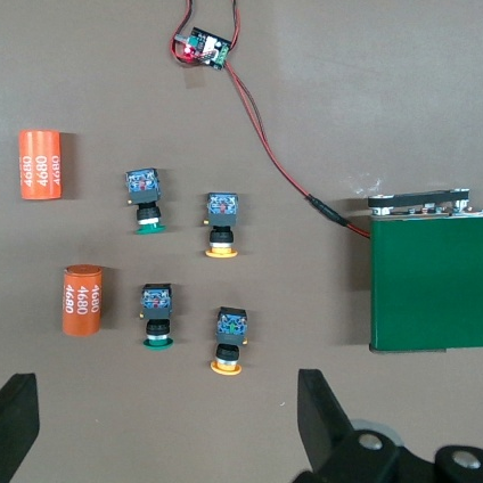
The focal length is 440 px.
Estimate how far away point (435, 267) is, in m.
0.48
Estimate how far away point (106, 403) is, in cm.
59.2
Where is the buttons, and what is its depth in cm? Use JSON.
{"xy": [157, 302], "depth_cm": 54.2}
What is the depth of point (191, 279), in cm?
56.7
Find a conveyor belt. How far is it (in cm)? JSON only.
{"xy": [468, 279], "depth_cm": 48.1}
